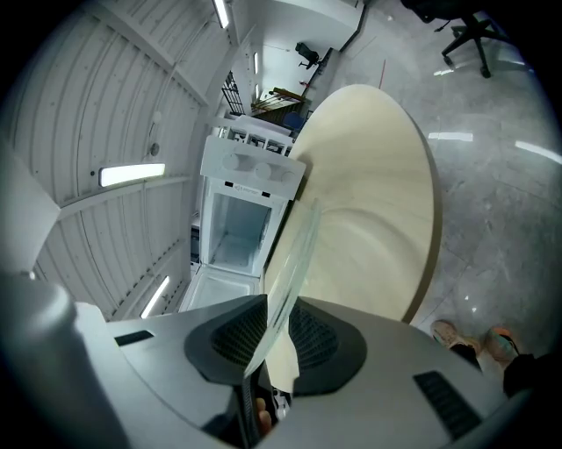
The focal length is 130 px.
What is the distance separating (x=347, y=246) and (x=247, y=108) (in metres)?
6.409

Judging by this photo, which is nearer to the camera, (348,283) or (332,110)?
(348,283)

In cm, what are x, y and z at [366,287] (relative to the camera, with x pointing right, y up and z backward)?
(8.2, -5.3, -10.5)

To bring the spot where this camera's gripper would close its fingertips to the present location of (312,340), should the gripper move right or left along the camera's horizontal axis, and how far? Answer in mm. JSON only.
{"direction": "right", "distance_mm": 29}

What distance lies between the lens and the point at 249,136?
8.430 ft

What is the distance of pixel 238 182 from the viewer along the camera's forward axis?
0.975ft

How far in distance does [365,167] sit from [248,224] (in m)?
0.558

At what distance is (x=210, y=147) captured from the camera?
0.245 m

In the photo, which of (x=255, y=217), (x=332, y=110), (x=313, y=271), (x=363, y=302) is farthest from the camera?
(x=255, y=217)

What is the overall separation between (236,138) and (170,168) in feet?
5.604

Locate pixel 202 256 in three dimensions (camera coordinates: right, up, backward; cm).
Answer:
(-27.1, -9.4, -43.1)

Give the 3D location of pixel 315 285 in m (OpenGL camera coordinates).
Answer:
(0.055, -0.081, -0.183)

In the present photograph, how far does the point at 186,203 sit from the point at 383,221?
4075 millimetres

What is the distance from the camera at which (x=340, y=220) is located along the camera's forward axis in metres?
0.167

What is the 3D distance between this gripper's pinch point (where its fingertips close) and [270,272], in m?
0.348

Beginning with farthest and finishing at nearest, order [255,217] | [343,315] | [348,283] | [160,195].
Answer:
[160,195] → [255,217] → [348,283] → [343,315]

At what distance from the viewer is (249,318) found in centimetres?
7.9

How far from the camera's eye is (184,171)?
278.4cm

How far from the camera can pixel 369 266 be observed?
109 mm

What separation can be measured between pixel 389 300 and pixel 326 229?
5.02 inches

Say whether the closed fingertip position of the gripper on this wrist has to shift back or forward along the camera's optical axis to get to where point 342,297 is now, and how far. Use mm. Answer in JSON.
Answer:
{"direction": "forward", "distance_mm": 23}

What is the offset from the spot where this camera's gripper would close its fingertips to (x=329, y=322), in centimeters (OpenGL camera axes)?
(3.6, 0.1, 4.4)

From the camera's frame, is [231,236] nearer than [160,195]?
Yes

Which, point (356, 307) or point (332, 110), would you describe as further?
point (332, 110)

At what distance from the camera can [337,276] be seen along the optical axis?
146 millimetres

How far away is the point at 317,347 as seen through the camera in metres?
0.065

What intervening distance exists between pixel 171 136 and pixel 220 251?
2.962 m
